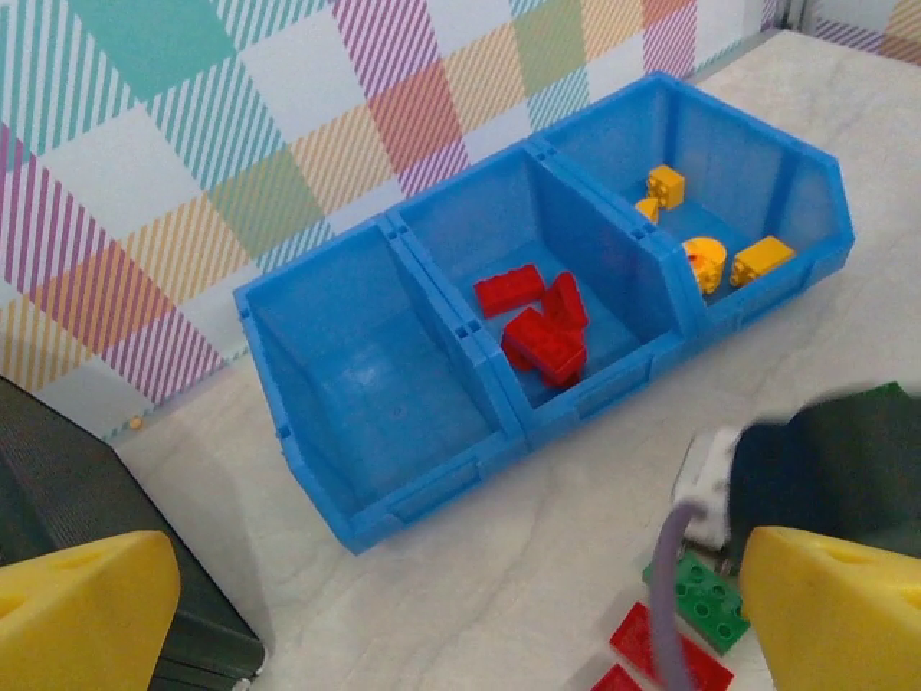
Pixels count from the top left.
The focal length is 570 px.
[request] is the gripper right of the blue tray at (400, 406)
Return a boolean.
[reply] True
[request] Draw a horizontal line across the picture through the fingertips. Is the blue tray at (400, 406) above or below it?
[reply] Above
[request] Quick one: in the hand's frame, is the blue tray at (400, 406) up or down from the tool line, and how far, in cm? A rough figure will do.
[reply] down: 20
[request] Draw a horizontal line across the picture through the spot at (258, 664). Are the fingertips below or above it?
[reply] Above
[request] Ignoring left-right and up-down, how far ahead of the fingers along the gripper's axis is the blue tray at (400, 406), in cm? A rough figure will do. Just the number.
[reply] 37
